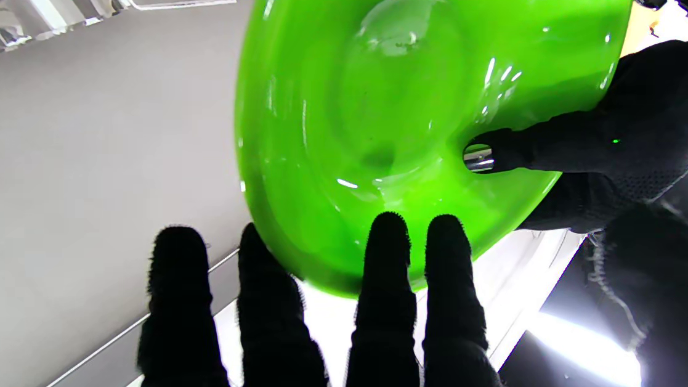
Of the surface at x=362, y=59 and the surface at x=205, y=181, which sits deeper in the scene?
The surface at x=205, y=181
The surface at x=350, y=183 closer than the surface at x=185, y=69?
Yes
Q: distance between the surface at x=502, y=108 and the surface at x=362, y=59? Use centimeters.
8.7 cm
i need the depth for the surface at x=163, y=23
Use centimeters.
39.3 cm
In this photo, does the surface at x=113, y=249 lie less than 20 cm from the point the shot was taken from?
No
So how far away from us is the surface at x=502, y=108 in this picture? Use centimeters.
17.9 cm
